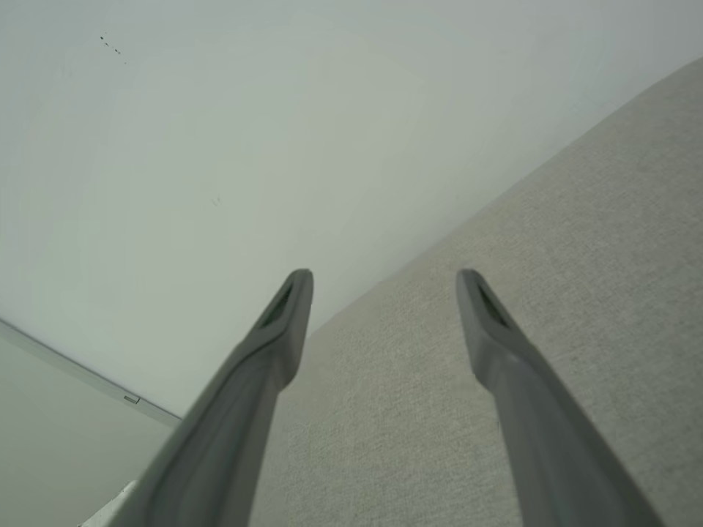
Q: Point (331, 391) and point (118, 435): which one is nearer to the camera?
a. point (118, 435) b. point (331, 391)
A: b. point (331, 391)
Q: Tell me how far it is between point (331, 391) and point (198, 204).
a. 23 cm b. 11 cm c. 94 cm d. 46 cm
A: d. 46 cm
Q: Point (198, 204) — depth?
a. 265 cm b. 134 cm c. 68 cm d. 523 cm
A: c. 68 cm
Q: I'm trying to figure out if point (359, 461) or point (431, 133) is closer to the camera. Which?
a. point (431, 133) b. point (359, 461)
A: b. point (359, 461)
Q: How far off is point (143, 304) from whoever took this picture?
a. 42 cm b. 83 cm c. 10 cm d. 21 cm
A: b. 83 cm
